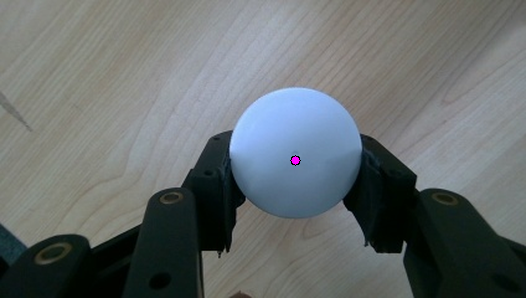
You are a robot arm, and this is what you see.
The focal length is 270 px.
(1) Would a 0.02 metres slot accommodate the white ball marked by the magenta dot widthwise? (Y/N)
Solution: N
